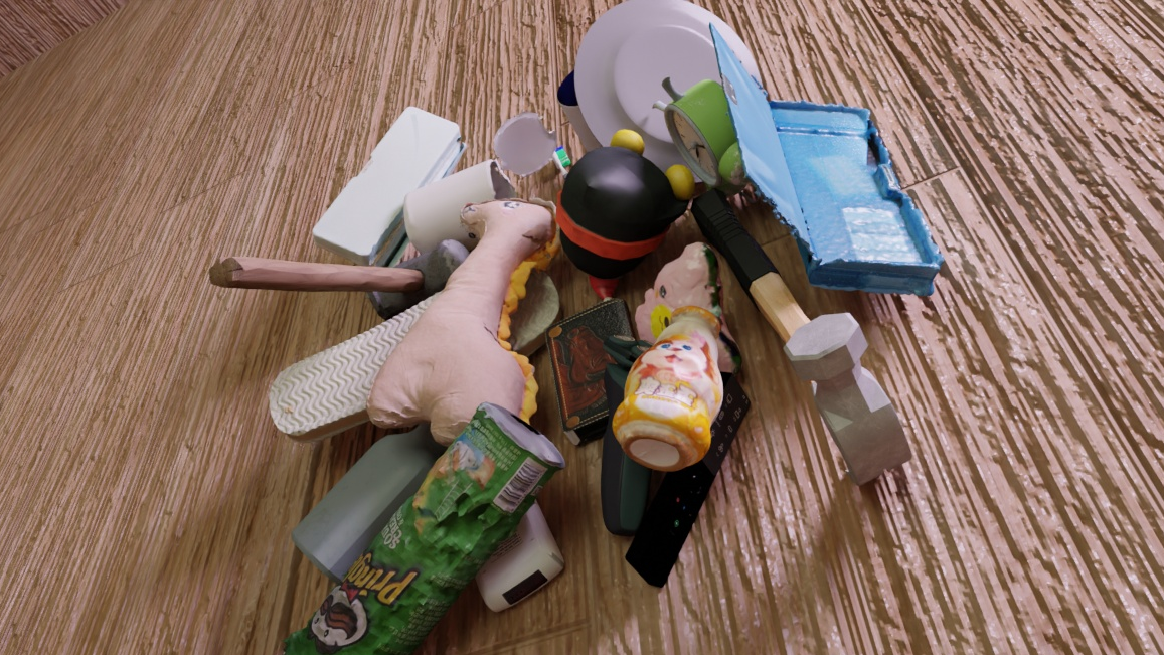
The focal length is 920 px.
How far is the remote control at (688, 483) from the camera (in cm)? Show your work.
Opposite edges: (735, 377), (641, 576)
Real size across the view ≈ 14.6 cm
Size in pixels = √((735 − 641)² + (576 − 377)²) = 220 px
Depth = focal length × real size ÷ size in pixels = 920 × 14.6 ÷ 220 = 61.1 cm
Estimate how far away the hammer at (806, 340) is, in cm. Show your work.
Opposite edges: (716, 190), (886, 471)
Real size across the view ≈ 22.5 cm
Size in pixels = √((886 − 716)² + (471 − 190)²) = 328 px
Depth = focal length × real size ÷ size in pixels = 920 × 22.5 ÷ 328 = 63.1 cm
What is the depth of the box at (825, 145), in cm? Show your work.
Opposite edges: (713, 25), (851, 290)
Real size across the view ≈ 21.9 cm
Size in pixels = √((851 − 713)² + (290 − 25)²) = 299 px
Depth = focal length × real size ÷ size in pixels = 920 × 21.9 ÷ 299 = 67.4 cm
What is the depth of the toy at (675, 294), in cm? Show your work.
Opposite edges: (695, 242), (733, 372)
Real size across the view ≈ 10.0 cm
Size in pixels = √((733 − 695)² + (372 − 242)²) = 135 px
Depth = focal length × real size ÷ size in pixels = 920 × 10.0 ÷ 135 = 68.1 cm
